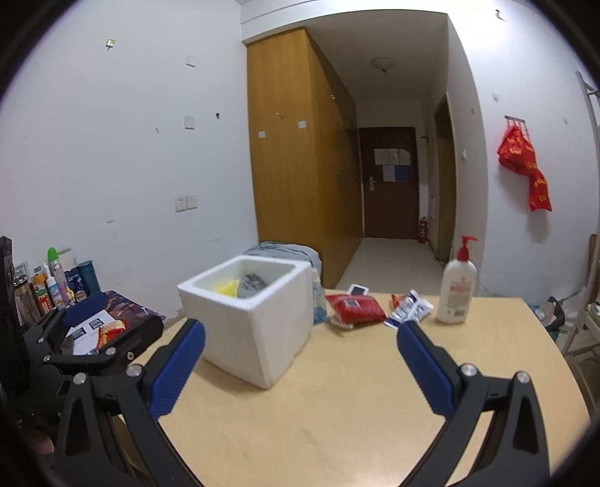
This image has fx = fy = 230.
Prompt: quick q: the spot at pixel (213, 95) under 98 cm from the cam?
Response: no

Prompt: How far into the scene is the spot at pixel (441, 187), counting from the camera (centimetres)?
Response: 246.3 cm, roughly.

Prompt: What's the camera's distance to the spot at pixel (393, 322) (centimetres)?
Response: I'd estimate 45.9 cm.

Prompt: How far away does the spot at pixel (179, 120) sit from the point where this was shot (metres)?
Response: I'd say 1.082 m.

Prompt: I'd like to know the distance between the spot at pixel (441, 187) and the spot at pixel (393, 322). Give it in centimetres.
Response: I get 275.9 cm.

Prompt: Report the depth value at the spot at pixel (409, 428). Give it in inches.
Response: It's roughly 8.5 in from the lens.

